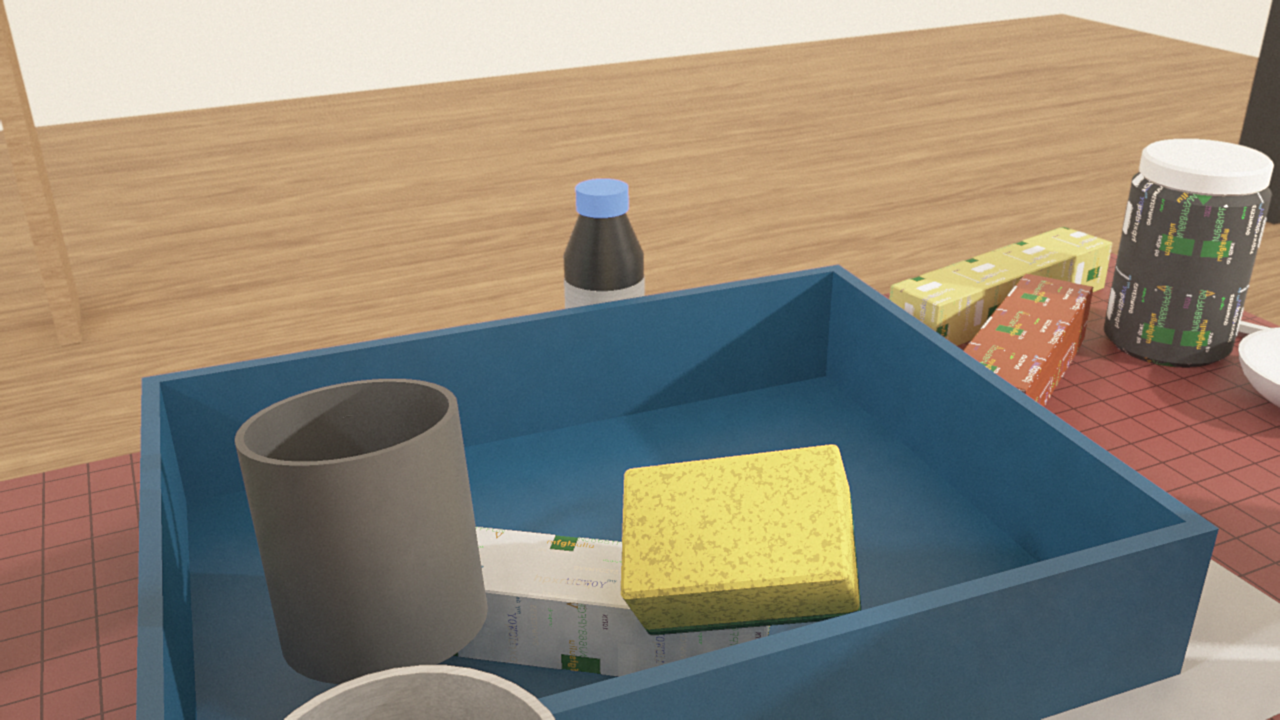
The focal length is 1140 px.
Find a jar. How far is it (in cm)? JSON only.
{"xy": [1187, 251], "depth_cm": 70.1}
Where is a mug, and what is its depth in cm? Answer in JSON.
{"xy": [365, 527], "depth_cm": 39.3}
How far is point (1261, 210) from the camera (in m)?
0.69
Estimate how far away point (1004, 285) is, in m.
0.78
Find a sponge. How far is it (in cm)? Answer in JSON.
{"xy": [739, 542], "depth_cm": 43.4}
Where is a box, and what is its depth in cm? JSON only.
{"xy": [994, 278], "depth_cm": 77.9}
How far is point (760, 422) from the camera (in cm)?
67.5
